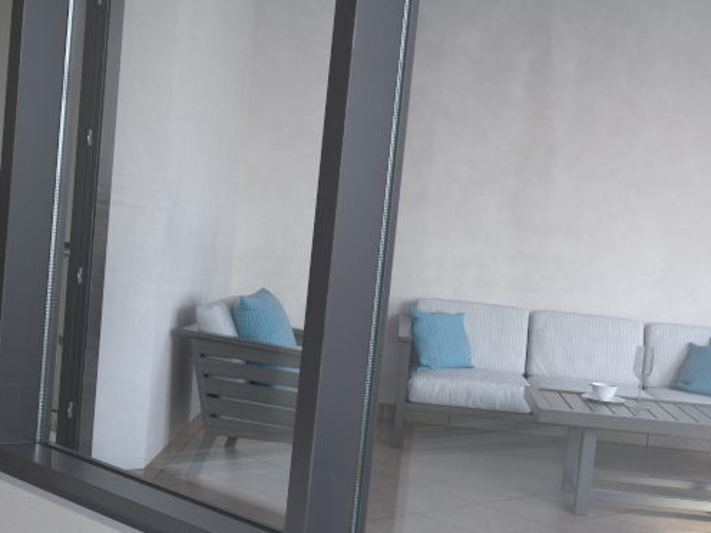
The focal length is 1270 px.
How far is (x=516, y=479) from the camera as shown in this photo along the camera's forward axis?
2245 millimetres

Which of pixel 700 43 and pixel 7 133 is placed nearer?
pixel 700 43

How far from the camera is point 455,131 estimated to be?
7.86 ft

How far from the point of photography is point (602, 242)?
7.01ft

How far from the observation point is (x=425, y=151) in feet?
8.04

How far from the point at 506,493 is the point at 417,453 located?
231 millimetres

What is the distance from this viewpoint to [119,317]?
10.5 feet

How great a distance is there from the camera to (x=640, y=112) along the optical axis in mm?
2095

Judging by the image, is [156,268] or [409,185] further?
[156,268]

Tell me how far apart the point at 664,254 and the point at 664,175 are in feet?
0.42

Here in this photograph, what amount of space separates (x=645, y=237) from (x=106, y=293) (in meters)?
1.60

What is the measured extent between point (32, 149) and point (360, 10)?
1.27 m

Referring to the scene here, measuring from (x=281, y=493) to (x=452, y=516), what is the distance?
495 millimetres

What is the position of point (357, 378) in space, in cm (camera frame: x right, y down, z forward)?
(0, 22, 252)

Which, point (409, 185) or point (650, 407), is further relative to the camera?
point (409, 185)

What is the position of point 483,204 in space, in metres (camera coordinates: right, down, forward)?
(0.24, -0.11, 2.34)

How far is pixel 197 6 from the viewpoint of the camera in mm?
3007

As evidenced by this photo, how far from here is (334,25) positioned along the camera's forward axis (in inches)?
97.2

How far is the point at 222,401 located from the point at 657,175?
1.22m

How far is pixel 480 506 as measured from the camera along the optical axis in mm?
2302

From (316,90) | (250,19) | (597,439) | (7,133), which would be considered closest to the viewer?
(597,439)

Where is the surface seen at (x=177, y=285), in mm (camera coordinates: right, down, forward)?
(-415, 47, 3020)

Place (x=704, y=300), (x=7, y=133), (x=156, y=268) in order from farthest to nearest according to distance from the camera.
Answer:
(x=7, y=133) > (x=156, y=268) > (x=704, y=300)
